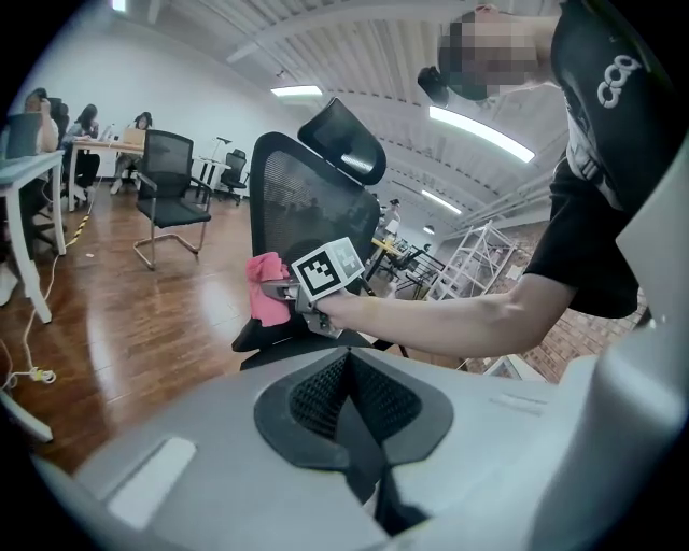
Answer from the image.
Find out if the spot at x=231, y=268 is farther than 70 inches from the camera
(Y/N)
N

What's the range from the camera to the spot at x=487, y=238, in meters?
Maybe 2.162 meters.

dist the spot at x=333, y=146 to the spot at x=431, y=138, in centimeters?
They're about 323.8 centimeters apart.

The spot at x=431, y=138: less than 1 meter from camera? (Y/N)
N

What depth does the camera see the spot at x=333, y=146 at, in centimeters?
Roughly 39.7 centimeters.

